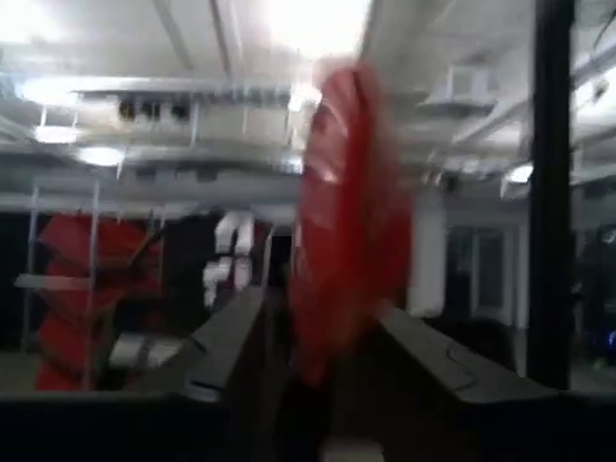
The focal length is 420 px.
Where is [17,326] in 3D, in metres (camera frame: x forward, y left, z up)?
(3.566, 2.667, -0.878)

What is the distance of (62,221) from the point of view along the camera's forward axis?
2.38 m

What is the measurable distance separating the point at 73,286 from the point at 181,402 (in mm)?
2719

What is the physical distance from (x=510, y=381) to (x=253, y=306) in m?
0.05

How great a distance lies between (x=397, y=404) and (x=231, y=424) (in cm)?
3.5

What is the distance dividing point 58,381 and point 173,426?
2.98 meters

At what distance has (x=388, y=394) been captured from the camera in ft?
0.28

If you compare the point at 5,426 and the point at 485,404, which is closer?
the point at 5,426

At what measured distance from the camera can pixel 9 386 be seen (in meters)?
3.15

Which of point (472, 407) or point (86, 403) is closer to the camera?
point (86, 403)

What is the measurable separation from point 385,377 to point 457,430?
0.083ft

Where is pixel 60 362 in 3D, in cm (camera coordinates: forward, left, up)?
(240.6, 151.5, -80.7)

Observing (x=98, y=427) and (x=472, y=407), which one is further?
(x=472, y=407)

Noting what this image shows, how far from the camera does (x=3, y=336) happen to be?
3545 millimetres

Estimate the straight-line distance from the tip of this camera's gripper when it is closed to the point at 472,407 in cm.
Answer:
5.7

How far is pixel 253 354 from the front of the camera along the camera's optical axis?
0.08 metres

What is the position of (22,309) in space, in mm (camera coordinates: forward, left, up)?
(3579, 2624, -726)

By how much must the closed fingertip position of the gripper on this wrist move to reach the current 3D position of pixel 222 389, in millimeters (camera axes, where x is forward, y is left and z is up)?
(-52, 13, -2)

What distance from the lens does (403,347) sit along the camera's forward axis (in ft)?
0.25

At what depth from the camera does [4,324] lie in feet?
11.64

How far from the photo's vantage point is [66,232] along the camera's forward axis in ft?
7.79

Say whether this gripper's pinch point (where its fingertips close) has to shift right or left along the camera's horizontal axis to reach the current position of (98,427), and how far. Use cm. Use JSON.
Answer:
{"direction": "left", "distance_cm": 1.9}

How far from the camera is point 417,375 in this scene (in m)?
0.07
